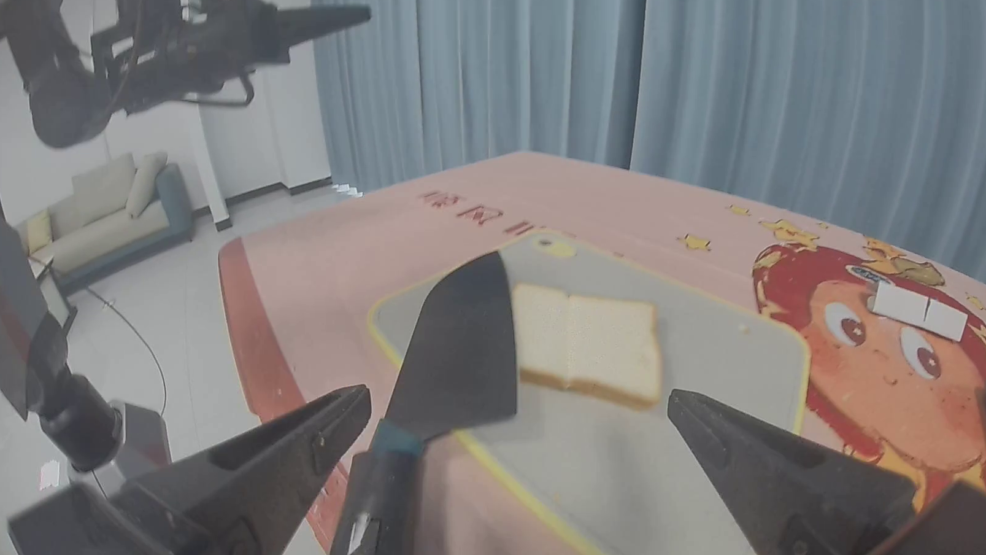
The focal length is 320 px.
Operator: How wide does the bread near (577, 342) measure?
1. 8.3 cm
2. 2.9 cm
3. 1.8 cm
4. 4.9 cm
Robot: 1.
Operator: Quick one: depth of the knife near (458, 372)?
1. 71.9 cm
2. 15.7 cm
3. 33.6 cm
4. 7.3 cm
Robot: 2.
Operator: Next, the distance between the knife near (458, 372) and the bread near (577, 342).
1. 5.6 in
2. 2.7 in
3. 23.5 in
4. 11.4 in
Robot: 2.
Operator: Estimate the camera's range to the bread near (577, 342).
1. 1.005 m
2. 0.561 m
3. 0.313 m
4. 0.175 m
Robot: 4.
